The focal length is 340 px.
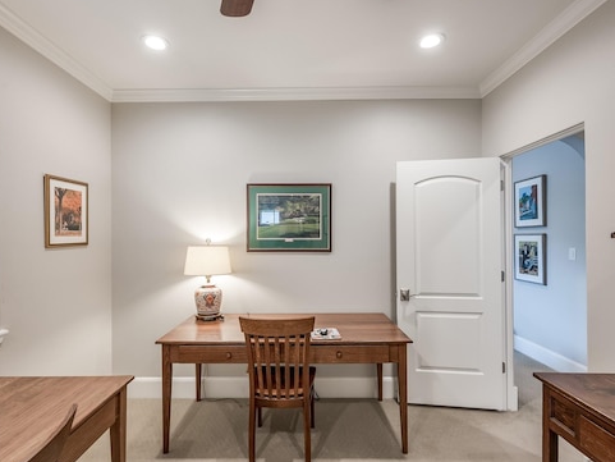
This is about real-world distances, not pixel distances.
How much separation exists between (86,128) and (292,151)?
1676mm

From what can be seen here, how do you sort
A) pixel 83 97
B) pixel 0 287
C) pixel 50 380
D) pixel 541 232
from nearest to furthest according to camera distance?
pixel 50 380
pixel 0 287
pixel 83 97
pixel 541 232

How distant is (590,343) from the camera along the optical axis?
6.31 ft

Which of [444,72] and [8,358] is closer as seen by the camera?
[8,358]

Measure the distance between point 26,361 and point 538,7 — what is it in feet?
12.2

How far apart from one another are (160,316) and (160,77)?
2.02 m

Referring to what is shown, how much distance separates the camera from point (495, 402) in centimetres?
269

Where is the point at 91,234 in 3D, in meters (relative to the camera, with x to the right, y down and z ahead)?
(-1.77, 0.03, 2.69)

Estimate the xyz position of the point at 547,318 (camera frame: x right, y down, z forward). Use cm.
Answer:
(257, 94, 367)

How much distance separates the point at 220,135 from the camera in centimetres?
300

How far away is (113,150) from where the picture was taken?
2.98 meters

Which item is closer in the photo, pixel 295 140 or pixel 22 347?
pixel 22 347

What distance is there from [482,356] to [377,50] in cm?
245

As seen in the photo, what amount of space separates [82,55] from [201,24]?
40.4 inches

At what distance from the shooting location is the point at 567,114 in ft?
6.81

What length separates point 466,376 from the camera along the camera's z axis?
2.73m

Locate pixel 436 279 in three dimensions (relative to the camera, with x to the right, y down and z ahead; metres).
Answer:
(1.06, 0.40, 2.78)

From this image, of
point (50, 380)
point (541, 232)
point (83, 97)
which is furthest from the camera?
point (541, 232)

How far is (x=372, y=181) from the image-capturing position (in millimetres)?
3023

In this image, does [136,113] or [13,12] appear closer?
[13,12]

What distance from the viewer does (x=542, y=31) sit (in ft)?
7.21

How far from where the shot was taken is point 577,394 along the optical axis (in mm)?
1338

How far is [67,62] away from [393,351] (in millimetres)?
3062
